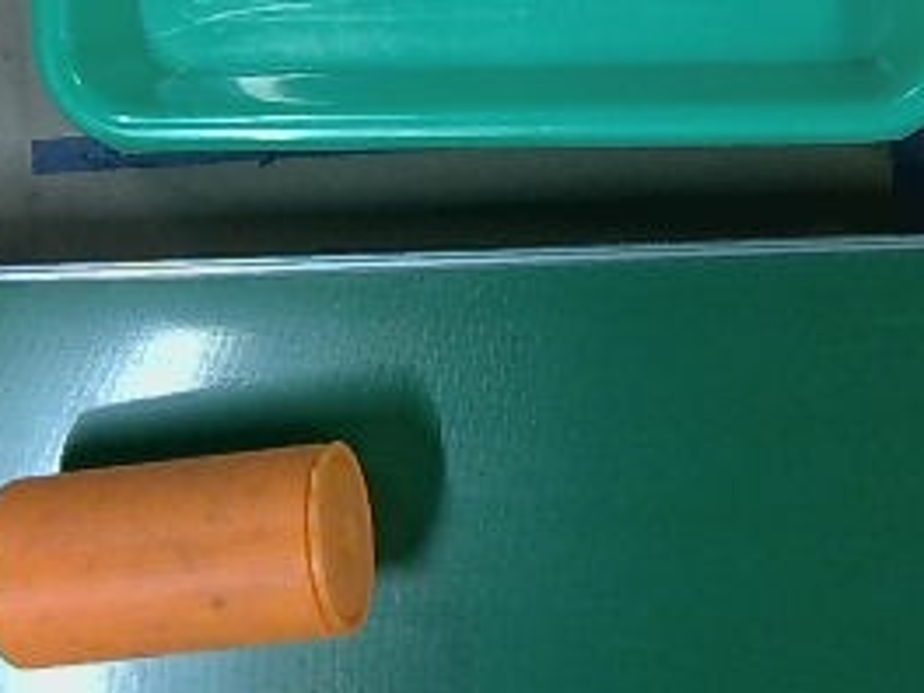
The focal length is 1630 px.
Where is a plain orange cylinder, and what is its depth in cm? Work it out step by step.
Position in the image: (250, 547)
Endpoints: (165, 464), (185, 649)
Span in pixels = √((185 − 165)² + (649 − 464)²) = 186 px
Actual span ≈ 4.3 cm
Depth = focal length × actual span ÷ span in pixels = 1630 × 4.3 ÷ 186 = 37.7 cm
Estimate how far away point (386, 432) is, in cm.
40.4
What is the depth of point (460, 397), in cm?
40.2
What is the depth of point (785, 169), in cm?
46.3
